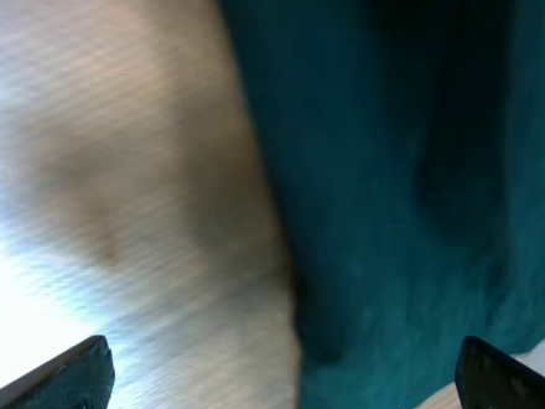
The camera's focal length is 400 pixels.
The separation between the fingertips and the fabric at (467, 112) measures 10 cm.
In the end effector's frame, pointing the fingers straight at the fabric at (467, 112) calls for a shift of 6 cm right and 4 cm up.
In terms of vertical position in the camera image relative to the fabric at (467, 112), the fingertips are further down.
